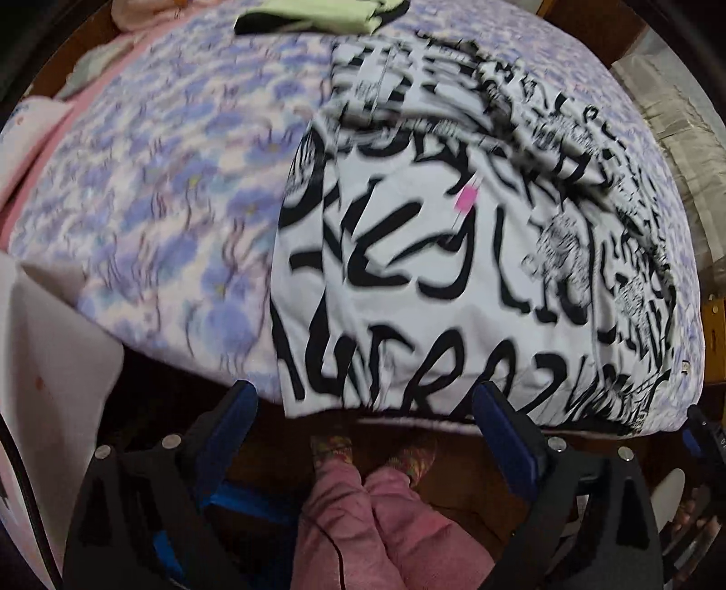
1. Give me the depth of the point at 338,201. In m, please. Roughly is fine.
I'd estimate 0.22 m.
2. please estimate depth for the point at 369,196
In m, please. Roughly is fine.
That's 0.23 m.
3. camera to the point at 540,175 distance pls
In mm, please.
Close to 259 mm.
